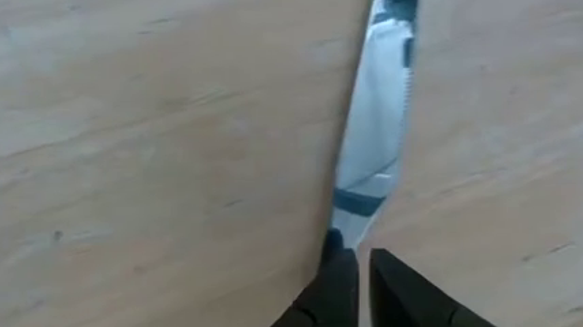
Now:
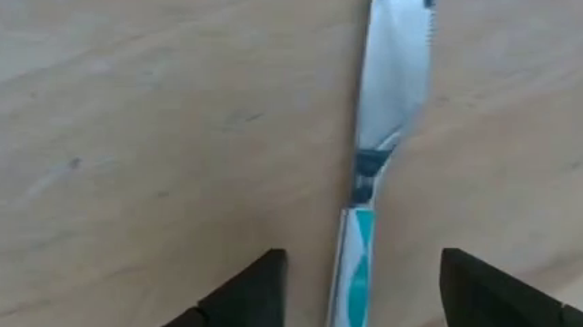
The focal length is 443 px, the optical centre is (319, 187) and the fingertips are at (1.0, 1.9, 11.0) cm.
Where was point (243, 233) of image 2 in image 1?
[216, 308]
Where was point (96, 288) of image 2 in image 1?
out of view
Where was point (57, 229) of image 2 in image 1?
[34, 297]
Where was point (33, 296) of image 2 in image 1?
out of view
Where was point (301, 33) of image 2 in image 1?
[285, 128]
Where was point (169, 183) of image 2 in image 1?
[147, 259]
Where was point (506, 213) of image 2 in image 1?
[463, 297]
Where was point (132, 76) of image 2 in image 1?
[123, 159]
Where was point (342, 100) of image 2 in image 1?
[317, 192]
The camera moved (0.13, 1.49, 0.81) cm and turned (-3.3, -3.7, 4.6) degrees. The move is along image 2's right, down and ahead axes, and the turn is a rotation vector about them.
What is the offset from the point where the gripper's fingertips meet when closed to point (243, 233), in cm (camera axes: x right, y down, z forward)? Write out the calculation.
Same point in image 1: (216, 308)
Lens distortion: small
With the camera's turn undone = (216, 308) rotated by (3.3, 3.7, -4.6) degrees = (256, 286)
Disparity in y = 286 - 233 = 53 px
Pixels from centre = 286 - 187 = 99 px
Depth = (focal length × move down - pixels from centre × move ahead) / disparity = (443 × 1.49 - 99 × 0.81) / 53 = (660.07 - 80.19) / 53 = 579.88 / 53 = 10.9 cm
Right of the camera = (x - centre x) × depth / focal length = (243 - 319) × 10.9 / 443 = -1.9 cm
Down from the camera = (y - centre y) × depth / focal length = (233 - 187) × 10.9 / 443 = 1.1 cm
From the fingertips = (right, down, depth) - fingertips = (-1.9, 1.1, 10.9) - (1.0, 1.9, 11.0) = (-2.9, -0.8, -0.1) cm
Would closing now pinch that exact spot? maybe
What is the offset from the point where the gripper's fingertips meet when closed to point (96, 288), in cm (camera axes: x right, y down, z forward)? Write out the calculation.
Same point in image 1: out of view, so can't triangulate
Depth ≈ 10.1 cm
Right of the camera = (x - centre x) × depth / focal length = (96 - 319) × 10.1 / 443 = -5.1 cm
Down from the camera = (y - centre y) × depth / focal length = (288 - 187) × 10.1 / 443 = 2.3 cm
From the fingertips = (right, down, depth) - fingertips = (-5.1, 2.3, 10.1) - (1.0, 1.9, 11.0) = (-6.1, 0.4, -0.9) cm
Would closing now pinch that exact spot? no
